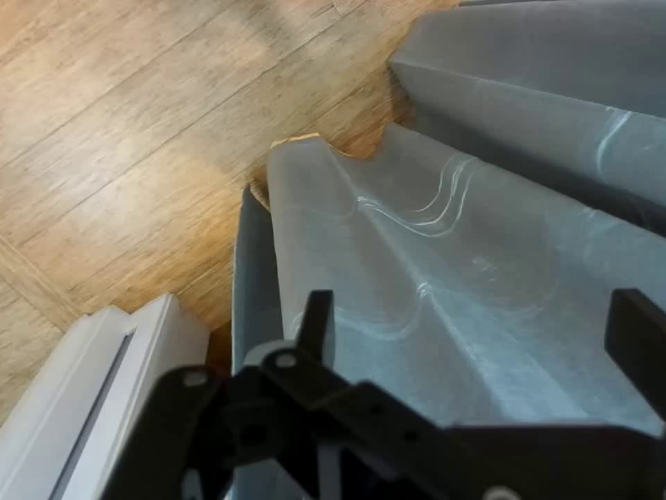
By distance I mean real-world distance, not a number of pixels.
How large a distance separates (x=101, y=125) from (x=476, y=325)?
956 mm

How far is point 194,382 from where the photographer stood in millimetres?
109

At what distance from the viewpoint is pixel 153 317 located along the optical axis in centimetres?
111.7

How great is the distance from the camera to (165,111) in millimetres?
1064

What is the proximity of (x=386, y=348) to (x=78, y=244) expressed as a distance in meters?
0.97

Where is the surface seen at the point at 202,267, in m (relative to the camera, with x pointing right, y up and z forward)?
(-0.298, -0.039, 1.198)

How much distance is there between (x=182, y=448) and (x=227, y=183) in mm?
1073

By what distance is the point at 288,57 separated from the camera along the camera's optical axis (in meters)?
1.04

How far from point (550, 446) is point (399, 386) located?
0.25 meters

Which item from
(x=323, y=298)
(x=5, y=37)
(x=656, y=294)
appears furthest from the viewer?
(x=5, y=37)

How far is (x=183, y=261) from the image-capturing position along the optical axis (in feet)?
3.90

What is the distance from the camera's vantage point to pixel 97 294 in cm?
119.8

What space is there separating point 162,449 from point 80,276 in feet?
3.96

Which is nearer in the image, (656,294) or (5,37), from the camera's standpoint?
(656,294)

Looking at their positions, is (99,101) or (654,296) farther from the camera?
(99,101)

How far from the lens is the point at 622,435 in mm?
91

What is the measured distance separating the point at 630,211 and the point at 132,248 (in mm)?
1032

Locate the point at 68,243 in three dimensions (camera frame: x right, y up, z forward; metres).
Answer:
(-0.566, 0.014, 1.148)

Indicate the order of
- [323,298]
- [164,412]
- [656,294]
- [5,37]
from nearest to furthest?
[164,412] < [323,298] < [656,294] < [5,37]

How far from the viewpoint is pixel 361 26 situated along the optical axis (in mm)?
1037

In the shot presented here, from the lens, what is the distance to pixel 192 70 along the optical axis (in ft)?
3.41

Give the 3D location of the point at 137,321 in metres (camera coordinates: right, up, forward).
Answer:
(-0.426, -0.158, 1.157)
